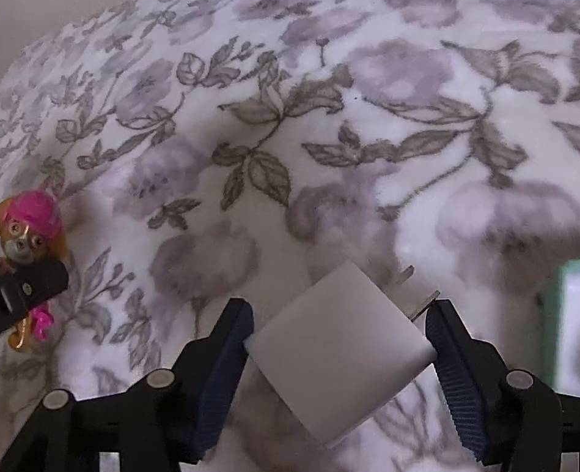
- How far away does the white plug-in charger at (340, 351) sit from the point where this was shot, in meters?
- ~0.097 m
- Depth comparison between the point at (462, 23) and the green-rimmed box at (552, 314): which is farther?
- the point at (462, 23)
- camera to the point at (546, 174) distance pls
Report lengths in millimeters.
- ~149 mm
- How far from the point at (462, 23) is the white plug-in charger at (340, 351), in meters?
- ~0.224 m
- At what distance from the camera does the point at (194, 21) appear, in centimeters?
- ~30.5 cm
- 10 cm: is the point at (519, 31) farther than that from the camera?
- yes
